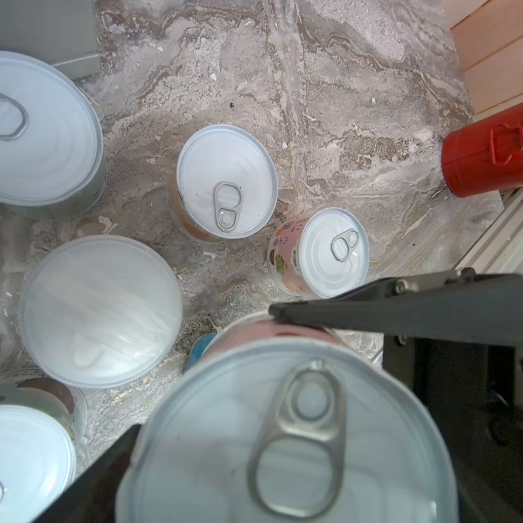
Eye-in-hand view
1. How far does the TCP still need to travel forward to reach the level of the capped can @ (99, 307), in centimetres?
6.7 centimetres.
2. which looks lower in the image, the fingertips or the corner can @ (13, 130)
The fingertips.
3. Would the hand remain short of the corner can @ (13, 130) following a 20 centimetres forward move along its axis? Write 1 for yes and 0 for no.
0
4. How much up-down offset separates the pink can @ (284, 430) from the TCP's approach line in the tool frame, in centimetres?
Up: 2.9 centimetres.
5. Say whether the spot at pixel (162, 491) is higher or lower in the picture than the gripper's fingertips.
Lower.
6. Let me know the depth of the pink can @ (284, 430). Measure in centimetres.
6.4 centimetres.
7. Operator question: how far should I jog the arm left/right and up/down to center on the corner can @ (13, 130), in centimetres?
Left: 13.7 centimetres; up: 7.9 centimetres.
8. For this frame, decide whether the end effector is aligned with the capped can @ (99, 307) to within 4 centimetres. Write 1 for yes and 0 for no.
0
